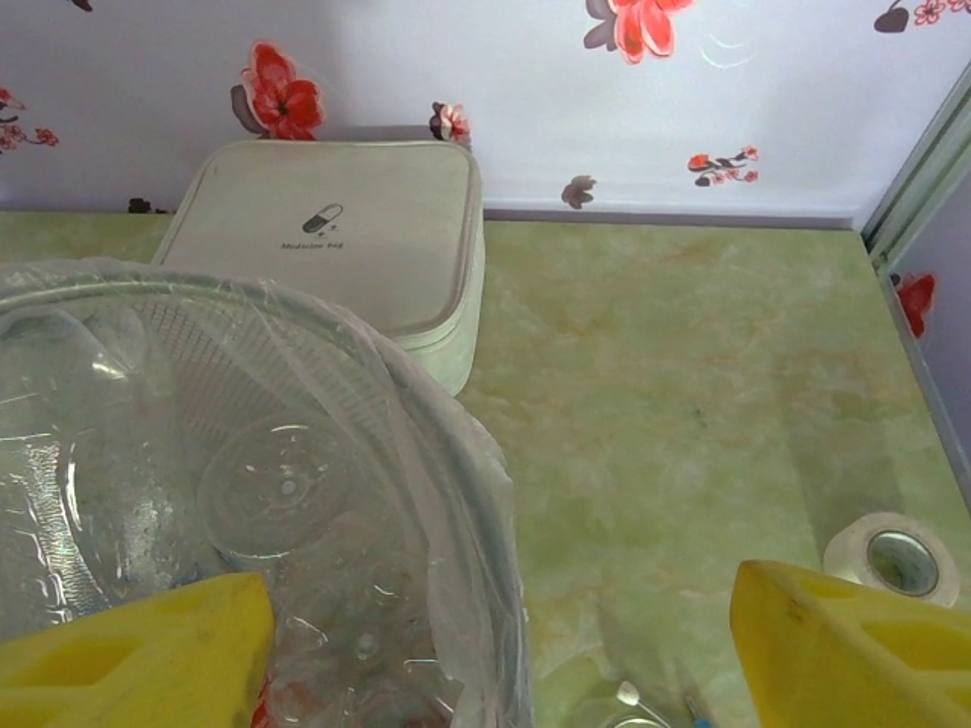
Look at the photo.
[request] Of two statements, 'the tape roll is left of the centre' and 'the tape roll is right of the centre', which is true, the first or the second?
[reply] the second
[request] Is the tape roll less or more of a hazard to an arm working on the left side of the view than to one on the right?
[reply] less
